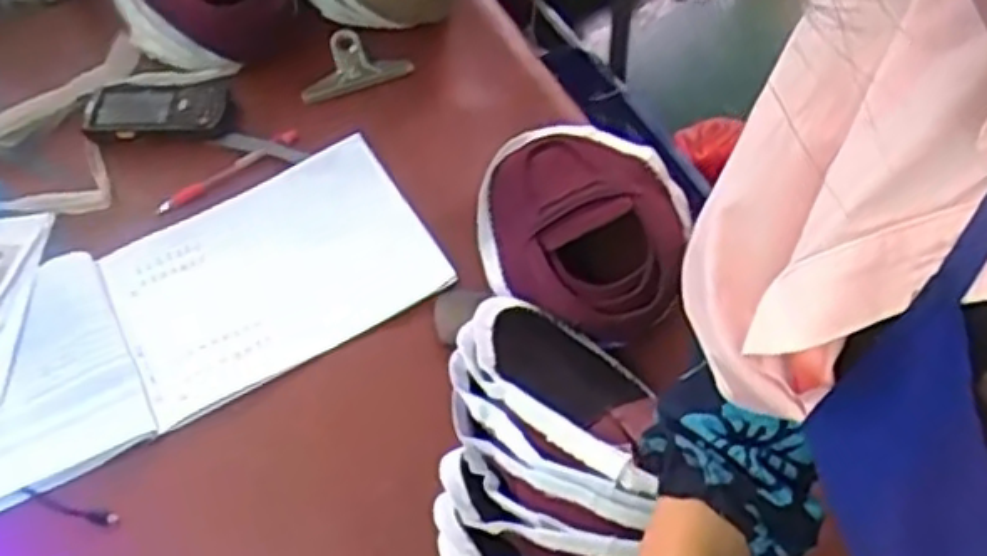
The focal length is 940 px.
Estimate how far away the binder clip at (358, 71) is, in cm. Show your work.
Opposite edges: (301, 98), (414, 64)
True size across the line of sight ~ 12.8 cm
Size in the image = sqrt((414 - 301)**2 + (98 - 64)**2) = 118 px
Depth = focal length * true size / size in the image = 940 * 12.8 / 118 = 102.0 cm
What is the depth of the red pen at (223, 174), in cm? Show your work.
Opposite edges: (157, 208), (296, 129)
True size across the line of sight ~ 16.3 cm
Size in the image = sqrt((296 - 157)**2 + (208 - 129)**2) = 160 px
Depth = focal length * true size / size in the image = 940 * 16.3 / 160 = 95.8 cm
